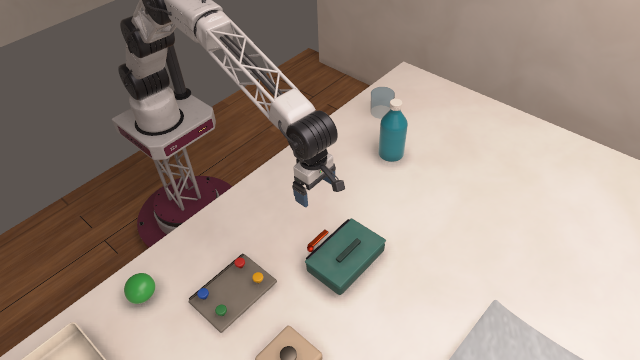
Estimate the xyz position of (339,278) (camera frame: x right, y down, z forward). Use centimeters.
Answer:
(5.6, 28.1, 137.1)

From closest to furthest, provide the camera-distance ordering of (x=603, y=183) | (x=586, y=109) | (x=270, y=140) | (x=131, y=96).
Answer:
(x=603, y=183)
(x=131, y=96)
(x=586, y=109)
(x=270, y=140)

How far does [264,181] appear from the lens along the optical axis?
5.672 feet

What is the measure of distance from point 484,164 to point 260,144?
1626 millimetres

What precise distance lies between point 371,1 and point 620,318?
231.3 centimetres

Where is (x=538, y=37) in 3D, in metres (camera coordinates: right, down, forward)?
(1.098, -0.716, 2.416)

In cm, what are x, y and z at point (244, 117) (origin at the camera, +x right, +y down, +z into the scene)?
(-50.8, -42.1, 323.8)

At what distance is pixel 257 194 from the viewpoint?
5.531ft

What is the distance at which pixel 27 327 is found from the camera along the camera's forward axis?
2214 mm

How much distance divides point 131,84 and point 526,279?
1.578 meters

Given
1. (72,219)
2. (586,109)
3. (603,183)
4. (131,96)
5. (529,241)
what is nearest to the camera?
(529,241)

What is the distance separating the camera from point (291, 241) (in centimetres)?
153.9

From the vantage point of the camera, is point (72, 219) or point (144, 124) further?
point (72, 219)

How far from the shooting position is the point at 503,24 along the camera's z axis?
2504mm

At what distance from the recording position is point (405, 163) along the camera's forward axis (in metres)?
1.770

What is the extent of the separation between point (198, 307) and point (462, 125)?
1.207 metres

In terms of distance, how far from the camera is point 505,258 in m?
1.469

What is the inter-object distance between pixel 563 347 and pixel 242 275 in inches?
35.65

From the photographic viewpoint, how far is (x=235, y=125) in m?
3.182

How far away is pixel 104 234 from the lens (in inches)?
101.51

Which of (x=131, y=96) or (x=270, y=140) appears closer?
(x=131, y=96)

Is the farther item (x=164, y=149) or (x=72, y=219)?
(x=72, y=219)

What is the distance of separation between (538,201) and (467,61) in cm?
138.6
